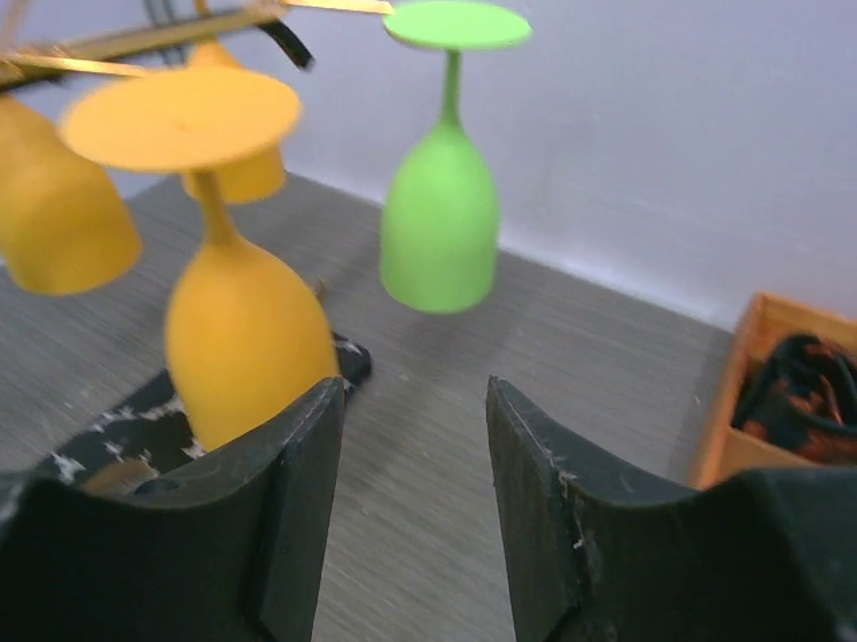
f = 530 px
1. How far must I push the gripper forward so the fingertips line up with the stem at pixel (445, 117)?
19.9 centimetres
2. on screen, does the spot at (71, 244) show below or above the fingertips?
above
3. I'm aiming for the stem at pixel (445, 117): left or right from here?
right
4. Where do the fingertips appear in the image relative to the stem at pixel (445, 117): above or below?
below
